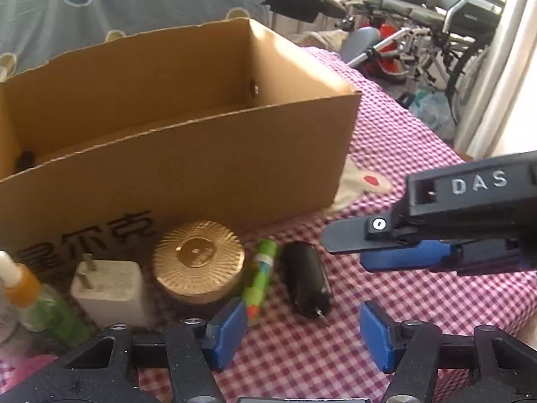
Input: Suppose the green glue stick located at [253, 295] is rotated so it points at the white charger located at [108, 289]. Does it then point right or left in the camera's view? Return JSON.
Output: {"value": "left"}
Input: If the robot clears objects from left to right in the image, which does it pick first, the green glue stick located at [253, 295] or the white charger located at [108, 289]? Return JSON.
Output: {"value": "the white charger"}
